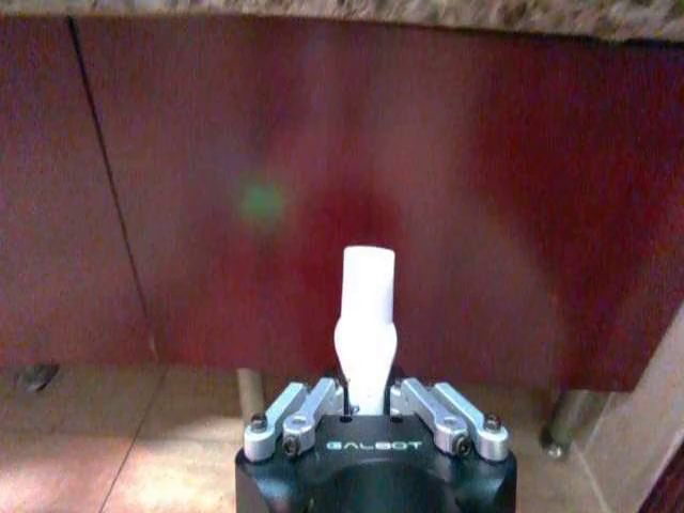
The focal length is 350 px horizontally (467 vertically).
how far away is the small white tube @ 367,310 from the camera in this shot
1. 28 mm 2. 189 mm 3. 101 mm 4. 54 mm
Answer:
2.
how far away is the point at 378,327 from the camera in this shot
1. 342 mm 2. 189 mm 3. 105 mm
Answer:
2.
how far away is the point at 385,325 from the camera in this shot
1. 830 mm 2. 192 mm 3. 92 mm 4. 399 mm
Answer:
2.
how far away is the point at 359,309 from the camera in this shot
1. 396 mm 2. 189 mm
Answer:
2.
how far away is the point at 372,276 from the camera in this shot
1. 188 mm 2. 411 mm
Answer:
1.
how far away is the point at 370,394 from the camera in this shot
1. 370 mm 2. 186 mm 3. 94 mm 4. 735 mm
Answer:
2.
